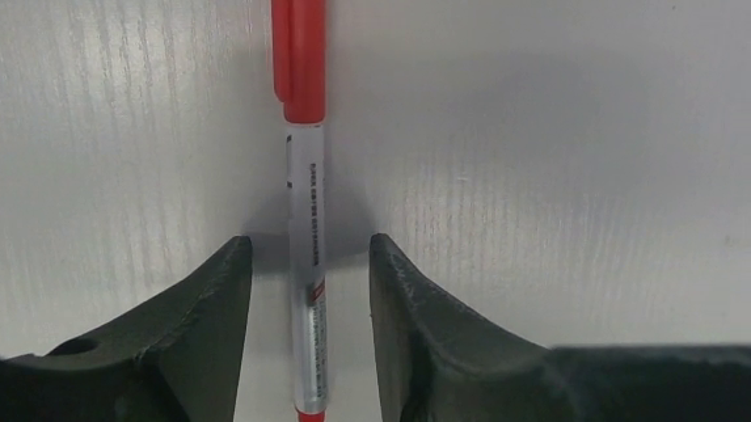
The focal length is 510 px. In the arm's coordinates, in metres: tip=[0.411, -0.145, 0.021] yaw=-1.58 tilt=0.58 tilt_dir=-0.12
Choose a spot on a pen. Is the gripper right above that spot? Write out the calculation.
Pen: at (306, 220)
Where the gripper would land: (310, 244)
Gap right in the image ≈ -0.002 m
Gap up in the image ≈ 0.008 m
Image right, in the arm's axes = (cos(yaw), sin(yaw)) = (cos(-1.58), sin(-1.58)) = (-0.009, -1.000)
Image up, in the arm's axes = (-sin(yaw), cos(yaw)) = (1.000, -0.009)
Move = gap right × image right + gap up × image up = -0.002 × (-0.009, -1.000) + 0.008 × (1.000, -0.009) = (0.008, 0.002) m
Goal = tip + move = (0.411, -0.145) + (0.008, 0.002) = (0.419, -0.143) m
Length of the move = √(0.008² + 0.002²) = 0.008 m
Lined up (within 0.02 m)? 0.008 < 0.02, so yes
